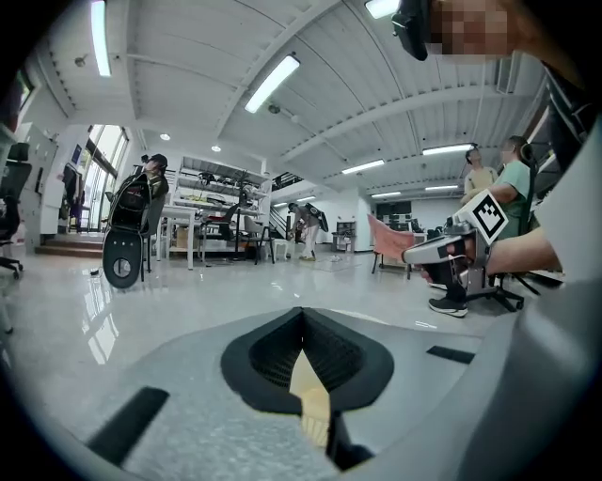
How far does the camera sit from pixel (311, 176)? Tell me briefly. 4.79 m.
How far does the camera sit from pixel (250, 292)? Tell me briefly. 1.05 m.
How far does the camera sit from pixel (397, 178)? Tell me briefly. 4.48 m.
How far does the camera sit from pixel (264, 151)? Tell me briefly. 3.49 m.
How far does the camera sit from pixel (244, 298)? Tell me briefly. 0.93 m.
How far does the camera sit from pixel (338, 156)? Tell me briefly. 3.65 m.
How far back from the lens is pixel (213, 279)? Tell me briefly. Pixel (213, 279) sits about 1.25 m away.
